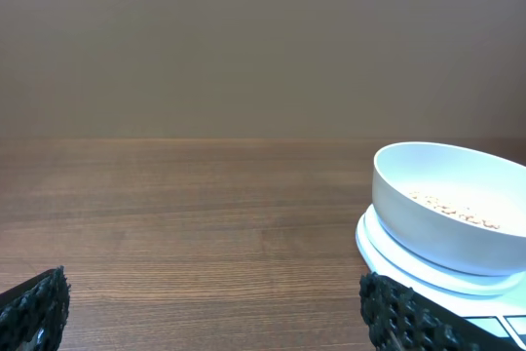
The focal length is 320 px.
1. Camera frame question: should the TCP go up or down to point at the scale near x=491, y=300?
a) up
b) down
b)
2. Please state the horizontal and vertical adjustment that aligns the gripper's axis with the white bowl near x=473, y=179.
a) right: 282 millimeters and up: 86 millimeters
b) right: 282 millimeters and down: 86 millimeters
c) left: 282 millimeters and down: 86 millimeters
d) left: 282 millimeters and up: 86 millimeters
b)
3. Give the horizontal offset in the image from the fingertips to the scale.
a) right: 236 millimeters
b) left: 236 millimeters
a)
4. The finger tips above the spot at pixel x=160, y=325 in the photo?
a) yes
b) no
a)
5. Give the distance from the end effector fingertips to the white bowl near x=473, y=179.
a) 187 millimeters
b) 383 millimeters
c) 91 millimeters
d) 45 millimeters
b)
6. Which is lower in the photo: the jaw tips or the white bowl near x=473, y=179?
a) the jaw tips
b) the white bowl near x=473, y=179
a)
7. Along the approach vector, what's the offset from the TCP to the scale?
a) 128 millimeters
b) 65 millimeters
a)
